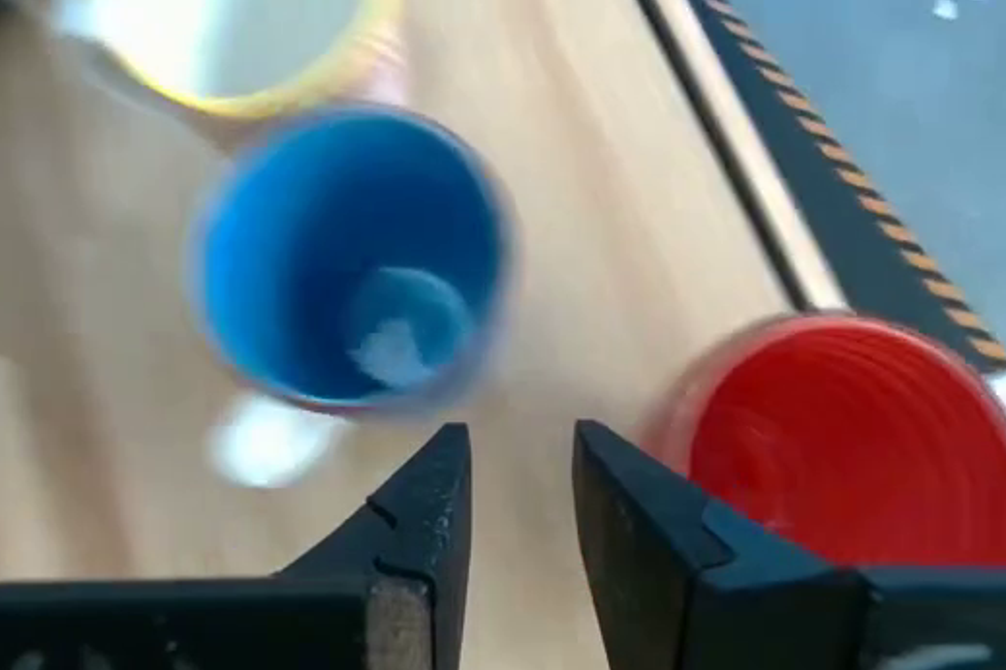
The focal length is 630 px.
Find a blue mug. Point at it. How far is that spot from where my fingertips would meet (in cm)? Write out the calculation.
Where the fingertips would meet: pixel (526, 448), depth ≈ 10.9 cm
Blue mug: pixel (351, 244), depth ≈ 23.9 cm
Ahead = object depth − fingertip depth = 23.9 − 10.9 = 13.0 cm
Right of the fingertips ≈ -5.4 cm
Down from the fingertips ≈ -5.5 cm
Straight-line distance = √(ahead² + right² + down²) = √(13.0² + (-5.4)² + (-5.5)²) = 15.1 cm
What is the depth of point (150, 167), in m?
0.340
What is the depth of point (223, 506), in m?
0.299
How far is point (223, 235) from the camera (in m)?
0.174
